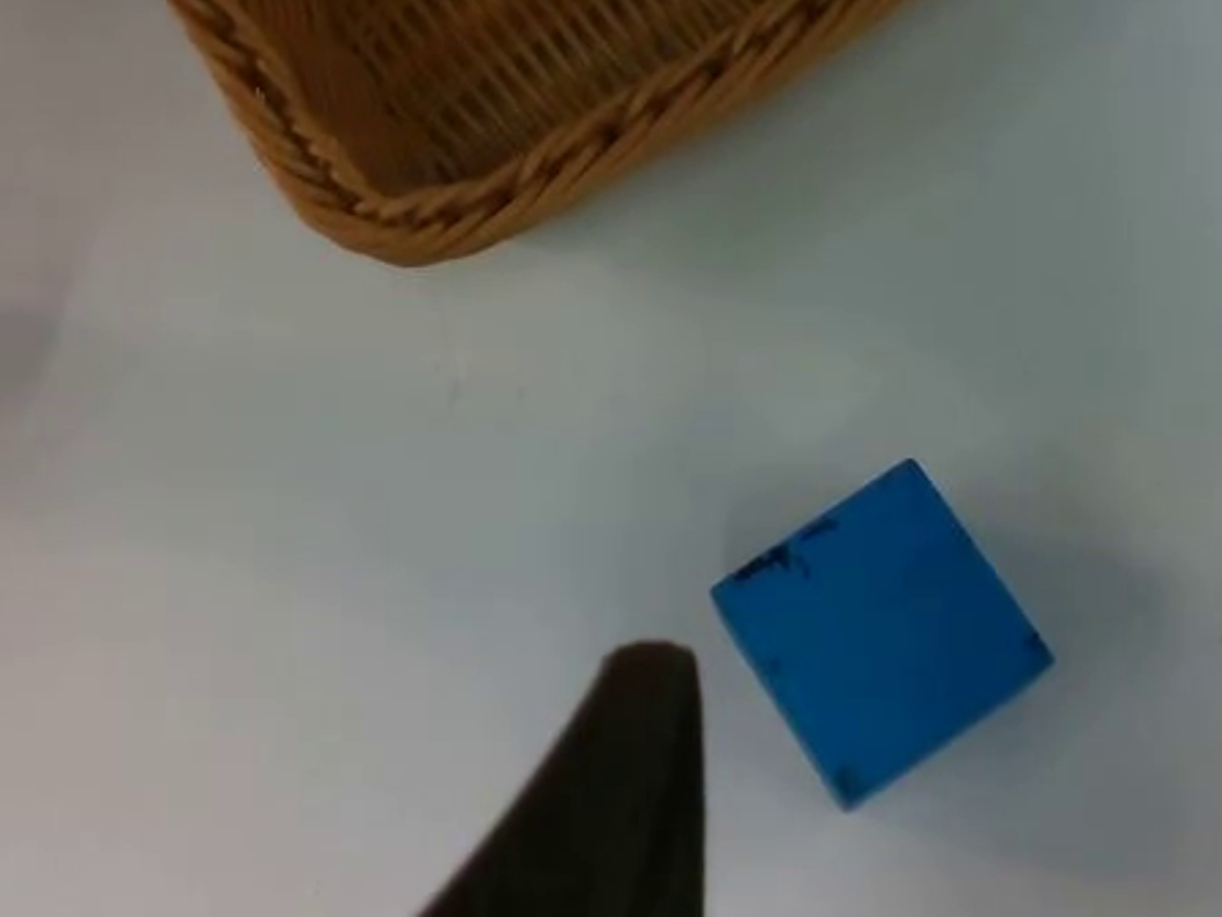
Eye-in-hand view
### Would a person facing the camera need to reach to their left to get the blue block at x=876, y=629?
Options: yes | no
yes

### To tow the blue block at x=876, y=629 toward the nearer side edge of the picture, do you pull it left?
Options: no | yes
no

